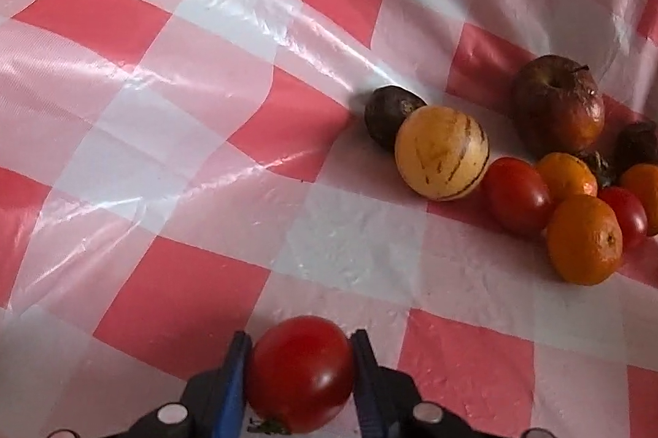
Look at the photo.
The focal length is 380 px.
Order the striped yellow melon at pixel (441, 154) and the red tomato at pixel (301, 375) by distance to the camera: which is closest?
red tomato

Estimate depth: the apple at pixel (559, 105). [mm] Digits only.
166

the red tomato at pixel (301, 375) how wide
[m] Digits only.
0.030

